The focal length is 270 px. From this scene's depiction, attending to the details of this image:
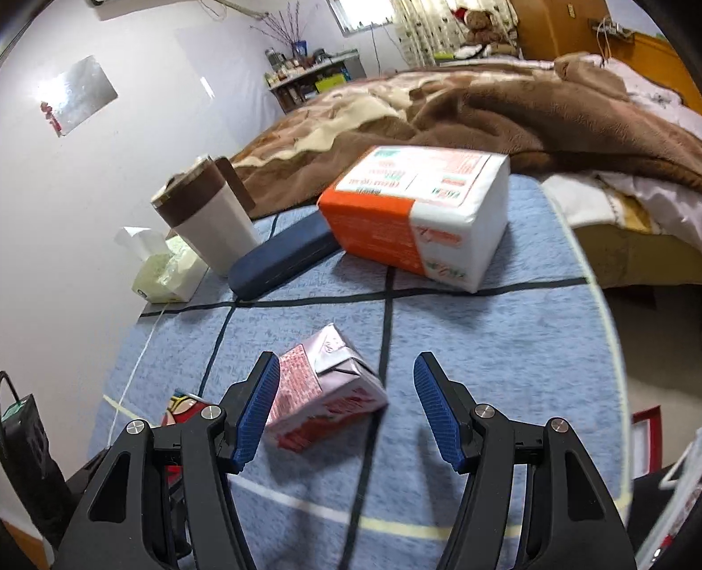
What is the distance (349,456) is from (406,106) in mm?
772

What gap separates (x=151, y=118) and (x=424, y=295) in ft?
5.37

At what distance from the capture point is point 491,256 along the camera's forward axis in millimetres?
184

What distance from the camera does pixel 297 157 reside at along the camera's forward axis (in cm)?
60.8

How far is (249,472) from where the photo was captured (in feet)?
0.48

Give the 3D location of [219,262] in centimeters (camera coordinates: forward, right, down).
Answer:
(29.2, -15.1, -2.7)

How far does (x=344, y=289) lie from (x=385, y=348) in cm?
6.7

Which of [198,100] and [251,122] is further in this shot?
[251,122]

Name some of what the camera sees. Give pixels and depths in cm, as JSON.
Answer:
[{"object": "small pink-and-white drink carton", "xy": [324, 387], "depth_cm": 12.1}, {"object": "brown blanket", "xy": [506, 107], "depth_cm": 36.4}]

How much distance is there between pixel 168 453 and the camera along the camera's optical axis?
57 millimetres

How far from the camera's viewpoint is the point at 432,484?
110 millimetres

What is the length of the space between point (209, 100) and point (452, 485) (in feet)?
6.63

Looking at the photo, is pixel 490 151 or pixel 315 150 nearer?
pixel 490 151

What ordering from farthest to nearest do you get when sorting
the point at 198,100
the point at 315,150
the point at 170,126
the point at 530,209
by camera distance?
1. the point at 198,100
2. the point at 170,126
3. the point at 315,150
4. the point at 530,209

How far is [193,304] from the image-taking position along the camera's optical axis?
0.990 feet

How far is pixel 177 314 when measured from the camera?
0.30 meters

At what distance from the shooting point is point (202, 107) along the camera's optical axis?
1.27m

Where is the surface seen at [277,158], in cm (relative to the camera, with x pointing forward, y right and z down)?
(63.2, -18.5, -32.5)
